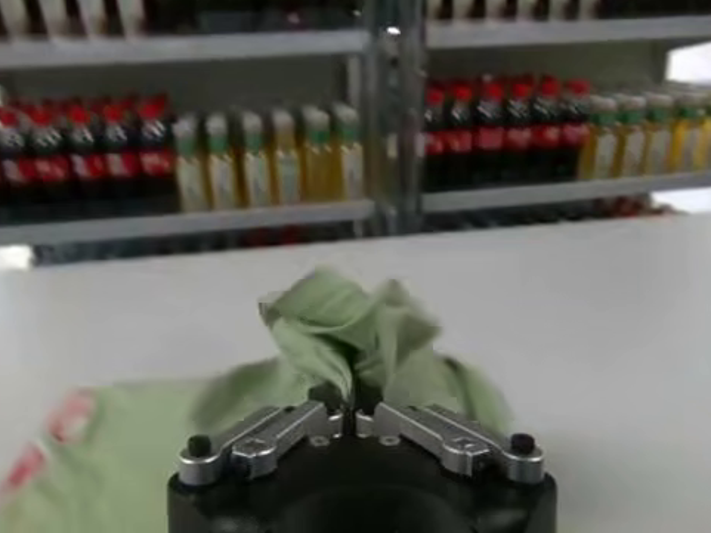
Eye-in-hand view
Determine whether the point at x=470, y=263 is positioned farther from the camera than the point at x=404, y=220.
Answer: no
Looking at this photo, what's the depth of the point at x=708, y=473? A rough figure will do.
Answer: About 293 mm from the camera.
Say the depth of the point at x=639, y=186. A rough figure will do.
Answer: That's 1241 mm.
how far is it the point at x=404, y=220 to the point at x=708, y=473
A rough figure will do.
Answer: That's roughly 813 mm.
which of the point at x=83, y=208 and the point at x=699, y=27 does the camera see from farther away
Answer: Probably the point at x=699, y=27.
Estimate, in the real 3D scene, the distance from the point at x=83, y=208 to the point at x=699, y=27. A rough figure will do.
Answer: Somewhere around 1430 mm.
